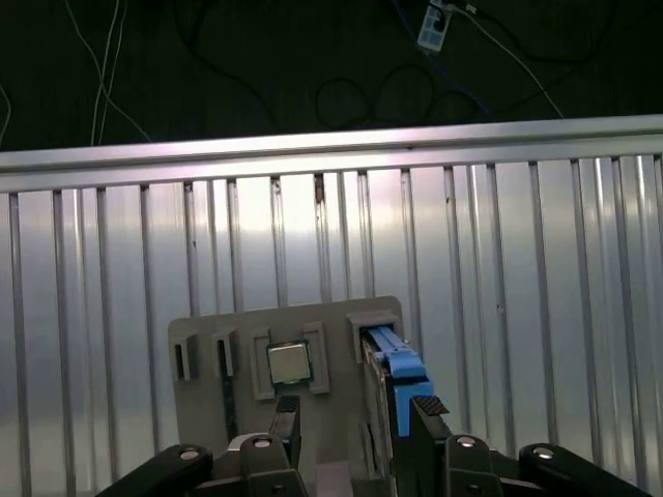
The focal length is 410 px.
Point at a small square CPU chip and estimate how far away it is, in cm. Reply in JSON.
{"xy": [288, 362], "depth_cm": 35.0}
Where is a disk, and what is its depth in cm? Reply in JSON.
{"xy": [393, 374], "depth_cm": 20.9}
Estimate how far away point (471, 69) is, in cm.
123.6
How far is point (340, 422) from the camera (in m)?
0.36
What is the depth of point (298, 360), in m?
0.35
